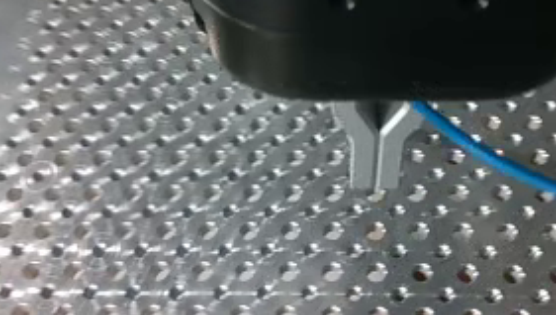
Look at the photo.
[request] If you stretched a string from pixel <145, 312> straight to pixel <192, 90>, how long would it be? Use a full sentence.
[reply] As the crow flies, pixel <145, 312> to pixel <192, 90> is 12.2cm.
[request] the depth at pixel <145, 312>? Use a full sentence.
[reply] Pixel <145, 312> has a depth from the camera of 27.8cm.
[request] Say how far pixel <238, 105> is from pixel <145, 212>. Use a full sentence.
[reply] From pixel <238, 105> to pixel <145, 212> it is 7.4cm.
[request] Can you tell how far pixel <145, 212> is from the camera? Use a full sentence.
[reply] The distance between the camera and pixel <145, 212> comes out to 30.2cm.
